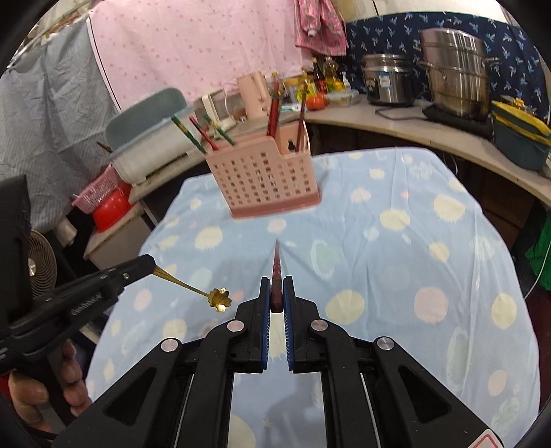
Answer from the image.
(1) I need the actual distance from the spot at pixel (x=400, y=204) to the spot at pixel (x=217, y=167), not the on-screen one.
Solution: About 32.9 centimeters apart.
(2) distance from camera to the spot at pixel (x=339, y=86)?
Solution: Approximately 97.4 centimeters.
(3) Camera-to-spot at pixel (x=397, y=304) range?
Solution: Its depth is about 20.9 centimeters.
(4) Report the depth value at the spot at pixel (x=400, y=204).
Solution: About 31.9 centimeters from the camera.
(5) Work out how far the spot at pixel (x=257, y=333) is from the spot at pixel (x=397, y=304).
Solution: About 20.4 centimeters apart.
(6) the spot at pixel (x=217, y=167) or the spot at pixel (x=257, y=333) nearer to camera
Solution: Going with the spot at pixel (x=257, y=333).
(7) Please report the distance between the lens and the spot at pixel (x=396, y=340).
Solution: It's about 18.0 centimeters away.
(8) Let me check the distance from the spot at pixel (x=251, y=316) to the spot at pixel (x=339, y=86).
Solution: Straight line: 129.3 centimeters.
